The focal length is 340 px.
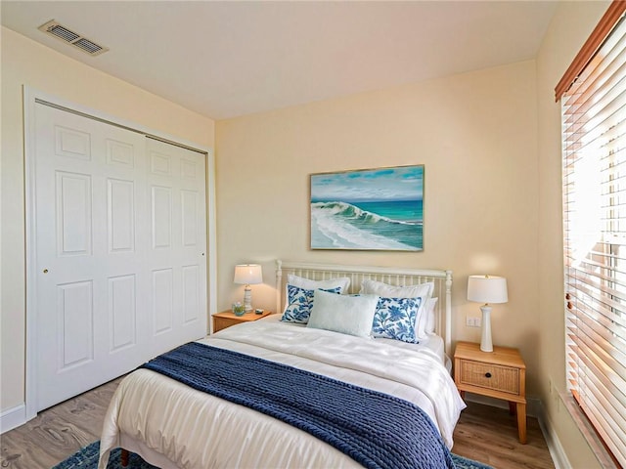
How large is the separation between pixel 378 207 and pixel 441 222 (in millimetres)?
575

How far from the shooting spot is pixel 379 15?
6.89ft

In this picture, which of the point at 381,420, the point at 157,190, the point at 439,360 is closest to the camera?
the point at 381,420

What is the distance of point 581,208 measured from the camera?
1725mm

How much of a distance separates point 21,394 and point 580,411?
137 inches

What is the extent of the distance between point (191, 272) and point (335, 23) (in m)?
2.91

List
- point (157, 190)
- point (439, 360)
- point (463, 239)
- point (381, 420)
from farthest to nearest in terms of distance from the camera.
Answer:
1. point (157, 190)
2. point (463, 239)
3. point (439, 360)
4. point (381, 420)

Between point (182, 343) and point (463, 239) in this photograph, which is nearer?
point (463, 239)

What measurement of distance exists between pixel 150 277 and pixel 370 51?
2873mm

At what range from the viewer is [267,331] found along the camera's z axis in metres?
2.57

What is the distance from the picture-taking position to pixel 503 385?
7.59 ft

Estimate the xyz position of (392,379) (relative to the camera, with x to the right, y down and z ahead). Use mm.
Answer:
(423, 771, 1793)

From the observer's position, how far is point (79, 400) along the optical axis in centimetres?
273

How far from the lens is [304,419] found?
1.43 metres

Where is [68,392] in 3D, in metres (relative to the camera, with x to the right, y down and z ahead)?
(-1.97, 1.27, 2.72)

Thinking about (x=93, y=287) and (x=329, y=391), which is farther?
(x=93, y=287)

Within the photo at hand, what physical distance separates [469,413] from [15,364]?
3330 mm

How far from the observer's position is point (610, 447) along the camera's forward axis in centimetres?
133

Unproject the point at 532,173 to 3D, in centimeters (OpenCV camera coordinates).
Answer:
(170, -47, 261)

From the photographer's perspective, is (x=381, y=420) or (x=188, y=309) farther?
(x=188, y=309)

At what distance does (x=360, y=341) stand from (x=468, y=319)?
1.06m

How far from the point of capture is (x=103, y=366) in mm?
2982

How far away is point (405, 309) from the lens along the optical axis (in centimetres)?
257
